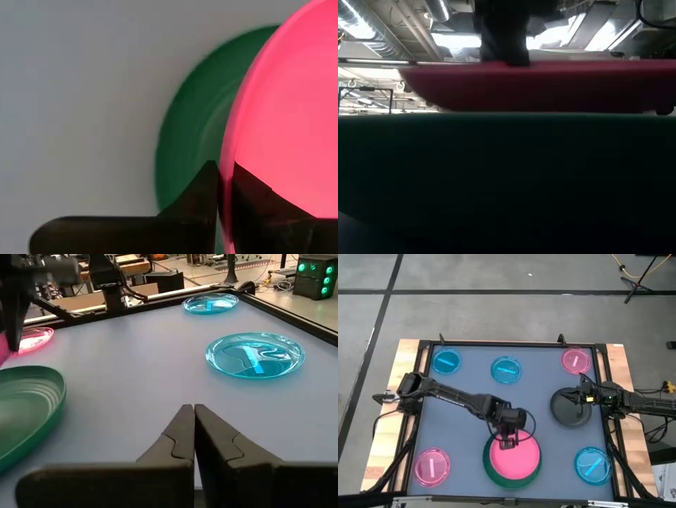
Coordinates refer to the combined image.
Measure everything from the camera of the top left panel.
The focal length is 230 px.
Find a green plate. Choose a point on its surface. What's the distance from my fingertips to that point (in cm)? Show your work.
Where the fingertips would meet: at (219, 170), depth ≈ 11.0 cm
Green plate: at (189, 128), depth ≈ 21.5 cm
Ahead = object depth - fingertip depth = 21.5 - 11.0 = 10.5 cm
Right of the fingertips ≈ -1.8 cm
Down from the fingertips ≈ -2.1 cm
Total distance = sqrt(ahead^2 + right^2 + down^2) = sqrt(10.5^2 + (-1.8)^2 + (-2.1)^2) = 10.9 cm
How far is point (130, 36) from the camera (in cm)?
21.2
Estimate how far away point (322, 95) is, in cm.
15.2
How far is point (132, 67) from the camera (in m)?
0.21
